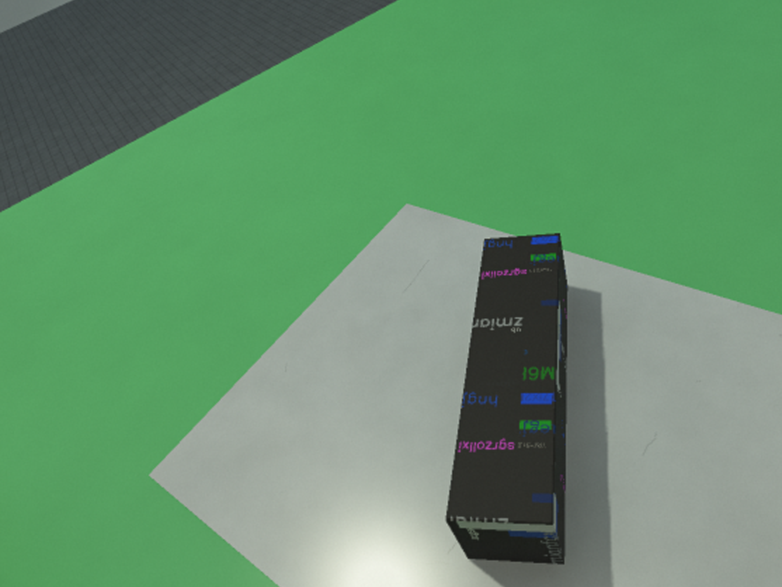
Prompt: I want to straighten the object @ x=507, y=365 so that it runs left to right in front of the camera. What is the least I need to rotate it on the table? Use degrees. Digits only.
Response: 78

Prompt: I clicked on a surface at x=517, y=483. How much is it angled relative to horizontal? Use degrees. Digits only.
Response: 0

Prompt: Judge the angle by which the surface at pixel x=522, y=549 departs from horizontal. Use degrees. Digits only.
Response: 90

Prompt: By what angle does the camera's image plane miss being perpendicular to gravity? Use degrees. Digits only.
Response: 46

